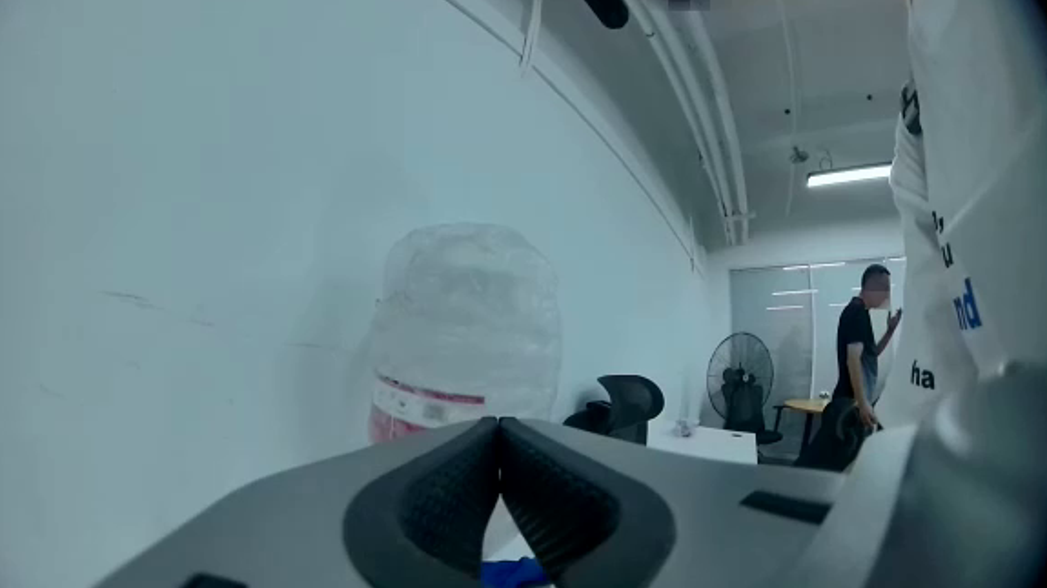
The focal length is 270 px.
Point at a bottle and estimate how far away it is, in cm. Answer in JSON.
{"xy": [465, 335], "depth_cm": 27.7}
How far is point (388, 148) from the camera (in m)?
0.47
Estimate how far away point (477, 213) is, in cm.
60.1
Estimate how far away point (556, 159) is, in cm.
83.6
